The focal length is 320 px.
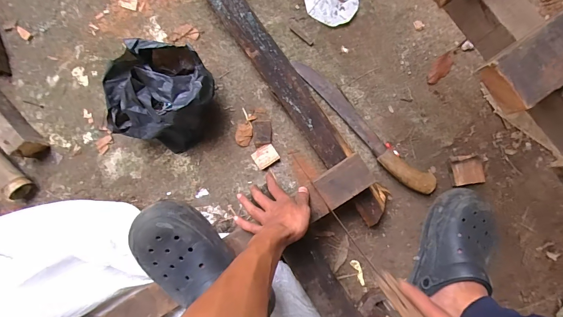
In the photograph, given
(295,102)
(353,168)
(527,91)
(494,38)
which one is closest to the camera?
(527,91)

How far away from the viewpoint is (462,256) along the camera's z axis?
0.53 meters

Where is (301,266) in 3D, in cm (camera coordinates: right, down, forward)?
(3.5, 19.3, 57.4)

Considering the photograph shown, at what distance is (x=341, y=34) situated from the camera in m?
0.64

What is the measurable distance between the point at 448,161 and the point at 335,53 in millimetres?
302

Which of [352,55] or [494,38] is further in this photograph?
[352,55]

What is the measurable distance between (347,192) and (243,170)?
8.36 inches

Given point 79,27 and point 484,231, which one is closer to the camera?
point 484,231

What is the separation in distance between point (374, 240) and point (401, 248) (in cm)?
5.3

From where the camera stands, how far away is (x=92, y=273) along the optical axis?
0.56 meters

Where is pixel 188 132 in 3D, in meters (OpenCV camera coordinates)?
(-0.177, -0.049, 0.609)

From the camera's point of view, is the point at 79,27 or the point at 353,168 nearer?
the point at 353,168

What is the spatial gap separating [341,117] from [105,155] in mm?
482

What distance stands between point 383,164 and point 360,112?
0.367 ft

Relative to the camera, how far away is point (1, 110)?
2.046 feet

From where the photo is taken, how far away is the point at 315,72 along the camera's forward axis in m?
0.64

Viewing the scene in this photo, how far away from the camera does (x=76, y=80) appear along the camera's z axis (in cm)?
66.8

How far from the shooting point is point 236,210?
63.3cm

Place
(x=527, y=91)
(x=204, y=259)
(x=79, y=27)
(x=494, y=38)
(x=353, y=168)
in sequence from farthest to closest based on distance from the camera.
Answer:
(x=79, y=27) → (x=353, y=168) → (x=204, y=259) → (x=494, y=38) → (x=527, y=91)

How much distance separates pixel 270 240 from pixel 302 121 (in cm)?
26.5

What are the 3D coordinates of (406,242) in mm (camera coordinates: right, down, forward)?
(242, 162, 624)

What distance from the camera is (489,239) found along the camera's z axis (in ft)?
1.82

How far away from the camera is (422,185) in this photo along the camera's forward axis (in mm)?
597
